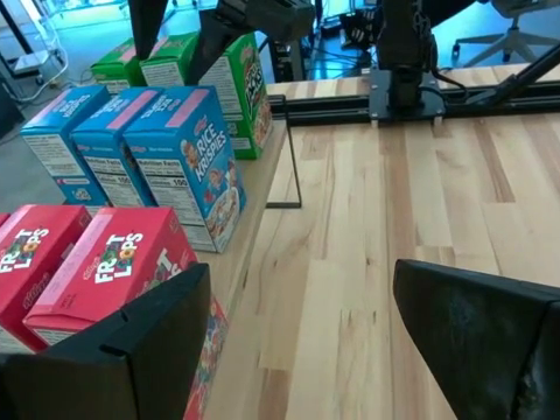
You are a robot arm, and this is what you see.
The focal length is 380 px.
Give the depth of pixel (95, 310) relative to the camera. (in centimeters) 15.0 cm.
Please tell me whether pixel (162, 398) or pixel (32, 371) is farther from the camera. Pixel (162, 398).
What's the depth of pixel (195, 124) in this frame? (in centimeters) 26.9 cm.
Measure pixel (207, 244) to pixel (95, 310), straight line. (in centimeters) 17.2 cm.
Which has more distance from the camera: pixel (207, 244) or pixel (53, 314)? Pixel (207, 244).
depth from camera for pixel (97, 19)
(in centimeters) 467.6 cm.
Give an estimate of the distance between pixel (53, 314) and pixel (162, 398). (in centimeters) 10.8 cm.
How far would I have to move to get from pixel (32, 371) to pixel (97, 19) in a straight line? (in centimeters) 571.2 cm.
